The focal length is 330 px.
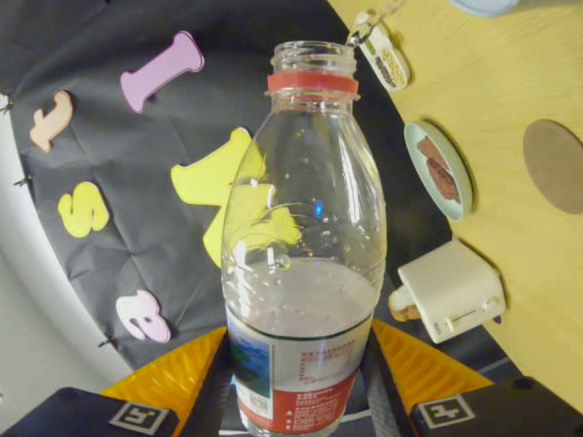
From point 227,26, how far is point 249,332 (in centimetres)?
89.6

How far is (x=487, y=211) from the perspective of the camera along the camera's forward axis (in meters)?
0.481

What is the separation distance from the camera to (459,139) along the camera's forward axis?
441mm

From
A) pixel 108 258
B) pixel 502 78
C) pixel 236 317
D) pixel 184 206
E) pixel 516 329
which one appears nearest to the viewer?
pixel 236 317

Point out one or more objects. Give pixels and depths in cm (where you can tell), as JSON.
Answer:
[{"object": "clear plastic bottle", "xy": [304, 225]}, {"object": "small packet", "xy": [385, 60], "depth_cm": 46.0}, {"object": "small green dish", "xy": [438, 170], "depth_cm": 55.5}, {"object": "round brown coaster", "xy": [561, 166], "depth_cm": 22.6}]

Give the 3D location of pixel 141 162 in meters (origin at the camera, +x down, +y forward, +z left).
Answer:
(-0.189, 0.911, 0.457)

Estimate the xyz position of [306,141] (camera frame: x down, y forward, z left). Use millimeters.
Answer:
(-27, 96, -5)

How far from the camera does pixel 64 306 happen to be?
130.2cm

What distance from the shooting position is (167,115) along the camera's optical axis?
32.96 inches

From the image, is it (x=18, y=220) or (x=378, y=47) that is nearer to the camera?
(x=378, y=47)

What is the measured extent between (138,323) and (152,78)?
3.231 ft

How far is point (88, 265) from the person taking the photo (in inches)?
43.08

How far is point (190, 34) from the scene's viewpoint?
75.1 cm

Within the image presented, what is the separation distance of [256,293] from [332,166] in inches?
2.02

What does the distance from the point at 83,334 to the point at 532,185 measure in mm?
1833

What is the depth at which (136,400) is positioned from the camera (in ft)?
0.258

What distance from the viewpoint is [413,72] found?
17.79 inches
